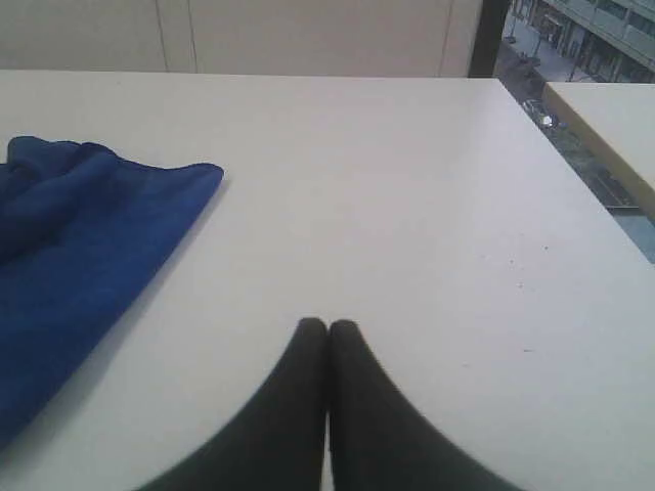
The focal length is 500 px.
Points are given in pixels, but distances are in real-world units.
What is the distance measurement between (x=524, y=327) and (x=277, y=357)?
0.162 m

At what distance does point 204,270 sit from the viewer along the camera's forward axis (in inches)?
14.67

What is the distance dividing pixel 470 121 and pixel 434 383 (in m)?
0.381

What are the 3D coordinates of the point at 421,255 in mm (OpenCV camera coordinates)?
(74, 25, 394)

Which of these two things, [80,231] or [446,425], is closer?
[446,425]

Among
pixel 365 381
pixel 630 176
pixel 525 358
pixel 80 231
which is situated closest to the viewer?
pixel 365 381

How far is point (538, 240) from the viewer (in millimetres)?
409

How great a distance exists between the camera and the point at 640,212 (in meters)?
0.484

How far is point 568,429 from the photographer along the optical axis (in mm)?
274

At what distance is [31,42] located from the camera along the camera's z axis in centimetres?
78.5

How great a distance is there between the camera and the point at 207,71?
0.829 metres

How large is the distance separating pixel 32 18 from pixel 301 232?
63.6 cm

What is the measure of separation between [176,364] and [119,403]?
36 mm

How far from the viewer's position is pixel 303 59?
830 millimetres

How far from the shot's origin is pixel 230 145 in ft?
1.748

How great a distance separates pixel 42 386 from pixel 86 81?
508 millimetres

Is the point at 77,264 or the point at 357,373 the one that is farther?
the point at 77,264

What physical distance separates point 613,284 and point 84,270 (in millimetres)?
378

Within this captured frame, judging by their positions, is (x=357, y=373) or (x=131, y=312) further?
(x=131, y=312)

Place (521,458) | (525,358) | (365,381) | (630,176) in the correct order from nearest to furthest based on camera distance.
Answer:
(365,381)
(521,458)
(525,358)
(630,176)

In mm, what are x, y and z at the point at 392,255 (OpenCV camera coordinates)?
(52, 25, 393)

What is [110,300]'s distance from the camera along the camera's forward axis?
1.103 ft

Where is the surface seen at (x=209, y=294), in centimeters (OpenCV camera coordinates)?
(-8.1, 4.9, 35.2)
